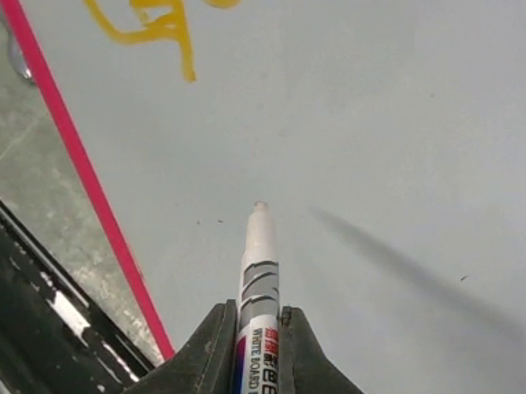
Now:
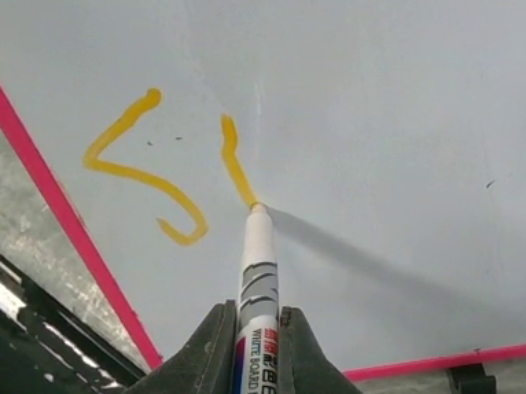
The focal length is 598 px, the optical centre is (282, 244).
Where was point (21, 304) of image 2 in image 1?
[86, 324]
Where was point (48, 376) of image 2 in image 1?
[100, 387]
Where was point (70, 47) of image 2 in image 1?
[148, 135]
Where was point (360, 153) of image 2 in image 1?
[358, 228]
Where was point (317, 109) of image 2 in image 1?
[325, 192]
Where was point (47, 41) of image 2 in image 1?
[132, 130]
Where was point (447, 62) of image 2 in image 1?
[424, 166]
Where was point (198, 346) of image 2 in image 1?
on the gripper
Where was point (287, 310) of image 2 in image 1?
on the gripper
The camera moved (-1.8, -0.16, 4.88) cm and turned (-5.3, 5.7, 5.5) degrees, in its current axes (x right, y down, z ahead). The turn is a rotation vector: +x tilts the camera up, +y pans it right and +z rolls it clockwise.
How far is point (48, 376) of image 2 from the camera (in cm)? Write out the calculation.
Match in image 1: (100, 387)
Lens distortion: small
Without the rotation = (100, 387) rotated by (5.3, -5.7, -5.5) degrees = (49, 353)
Shift in y = 353 - 376 = -23 px
Pixels from centre = 353 - 244 = 109 px
Depth = (focal length · move down - pixels from centre · move ahead) / shift = (598 · (-0.16) - 109 · 4.88) / (-23) = (-95.68 - 531.92) / (-23) = -627.6 / (-23) = 27.3 cm
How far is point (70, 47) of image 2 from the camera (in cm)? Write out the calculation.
Match in image 1: (148, 135)
Lens distortion: small
Without the rotation = (148, 135) rotated by (5.3, -5.7, -5.5) degrees = (67, 90)
Shift in y = 90 - 47 = 43 px
Pixels from centre = 90 - 244 = -154 px
Depth = (focal length · move down - pixels from centre · move ahead) / shift = (598 · (-0.16) - (-154) · 4.88) / 43 = (-95.68 - (-751.52)) / 43 = 655.84 / 43 = 15.3 cm
